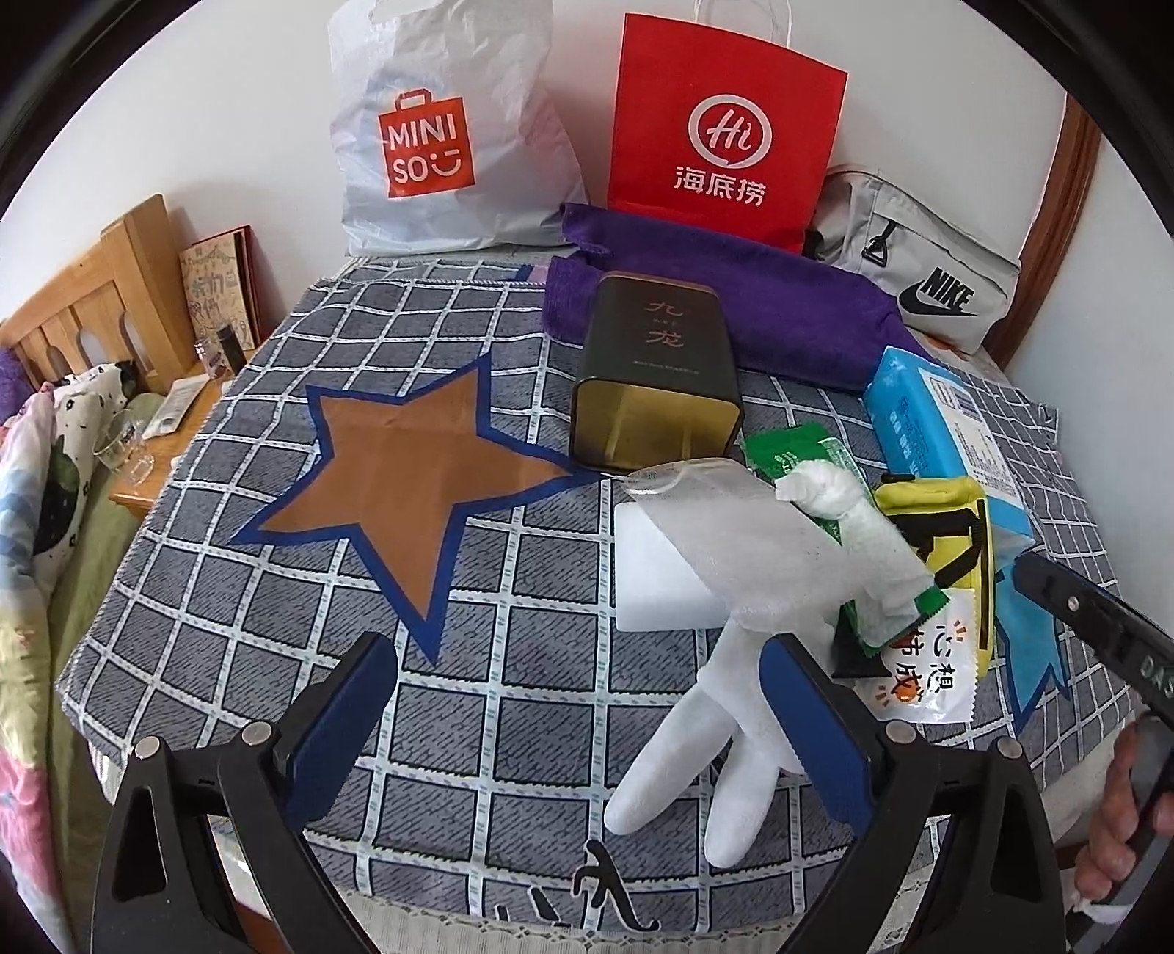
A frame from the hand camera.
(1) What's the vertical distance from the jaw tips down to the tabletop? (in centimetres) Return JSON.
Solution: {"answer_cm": 5.5}
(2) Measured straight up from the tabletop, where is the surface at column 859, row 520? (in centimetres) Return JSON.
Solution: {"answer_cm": 5.0}
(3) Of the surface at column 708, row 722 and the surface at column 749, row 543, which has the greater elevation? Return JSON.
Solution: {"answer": "surface at column 749, row 543"}
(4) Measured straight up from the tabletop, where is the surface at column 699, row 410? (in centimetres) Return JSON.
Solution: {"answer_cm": 5.0}
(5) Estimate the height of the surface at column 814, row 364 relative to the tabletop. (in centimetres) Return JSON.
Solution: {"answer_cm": 2.0}
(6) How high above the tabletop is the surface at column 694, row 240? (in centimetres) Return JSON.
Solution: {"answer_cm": 2.4}
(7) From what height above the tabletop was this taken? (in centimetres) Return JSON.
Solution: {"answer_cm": 18.2}
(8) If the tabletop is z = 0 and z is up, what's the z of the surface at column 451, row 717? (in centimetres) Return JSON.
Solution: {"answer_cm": 0.0}
